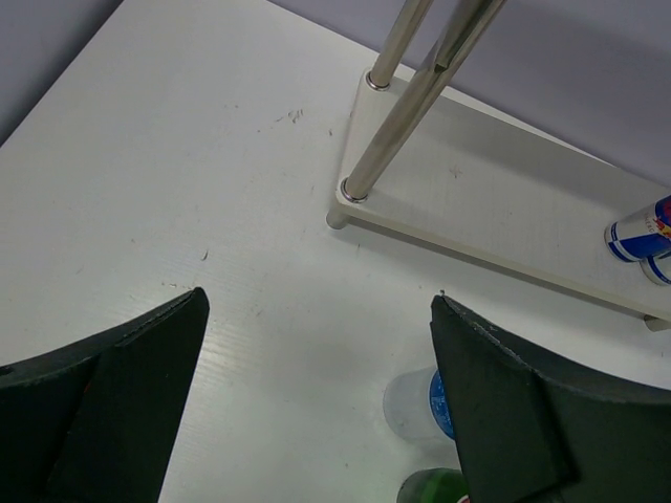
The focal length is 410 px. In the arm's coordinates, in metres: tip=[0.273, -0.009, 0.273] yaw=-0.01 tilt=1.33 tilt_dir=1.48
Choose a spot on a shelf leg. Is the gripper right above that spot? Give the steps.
Shelf leg: pixel (474, 15)
Going straight down, the gripper lands at: (240, 387)
Offset right in the picture ≈ 0.082 m
Offset up in the picture ≈ 0.173 m
Picture right, in the arm's axes = (cos(yaw), sin(yaw)) = (cos(-0.01), sin(-0.01)) = (1.000, -0.010)
Picture up, in the arm's axes = (-sin(yaw), cos(yaw)) = (0.010, 1.000)
Move = offset right * picture right + offset up * picture up = 0.082 * (1.000, -0.010) + 0.173 * (0.010, 1.000) = (0.084, 0.172) m
Goal = tip + move = (0.273, -0.009) + (0.084, 0.172) = (0.357, 0.163) m
Distance to move = sqrt(0.084^2 + 0.172^2) = 0.191 m
Lined up (within 0.02 m)? 0.191 >= 0.02, so no
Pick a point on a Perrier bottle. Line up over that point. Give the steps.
Perrier bottle: pixel (438, 484)
Going straight down, the gripper lands at: (240, 387)
Offset right in the picture ≈ 0.163 m
Offset up in the picture ≈ -0.077 m
Picture right, in the arm's axes = (cos(yaw), sin(yaw)) = (cos(-0.01), sin(-0.01)) = (1.000, -0.010)
Picture up, in the arm's axes = (-sin(yaw), cos(yaw)) = (0.010, 1.000)
Move = offset right * picture right + offset up * picture up = 0.163 * (1.000, -0.010) + (-0.077) * (0.010, 1.000) = (0.162, -0.079) m
Goal = tip + move = (0.273, -0.009) + (0.162, -0.079) = (0.435, -0.088) m
Distance to move = sqrt(0.162^2 + (-0.079)^2) = 0.180 m
Lined up before moving (within 0.02 m)? 0.180 >= 0.02, so no
